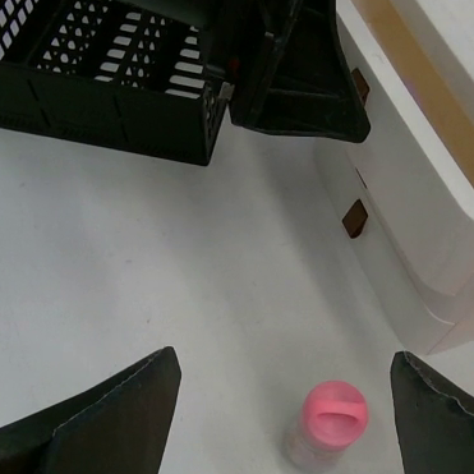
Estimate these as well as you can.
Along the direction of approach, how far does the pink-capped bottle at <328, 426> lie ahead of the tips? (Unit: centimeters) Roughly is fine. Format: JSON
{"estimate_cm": 6}
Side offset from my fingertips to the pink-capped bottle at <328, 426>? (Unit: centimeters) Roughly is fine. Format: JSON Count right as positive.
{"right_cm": 2}
